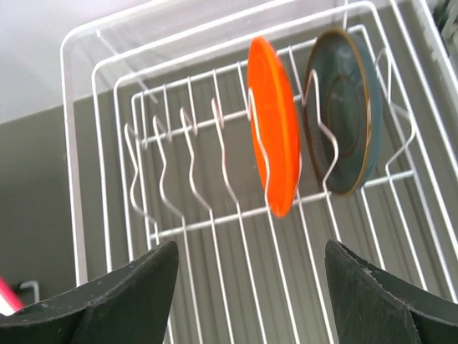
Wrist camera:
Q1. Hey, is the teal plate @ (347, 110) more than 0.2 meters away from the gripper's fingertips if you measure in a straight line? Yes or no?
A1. No.

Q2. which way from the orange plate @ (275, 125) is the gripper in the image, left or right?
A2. left

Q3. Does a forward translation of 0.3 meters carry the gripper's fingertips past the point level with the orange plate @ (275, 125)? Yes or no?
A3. Yes.

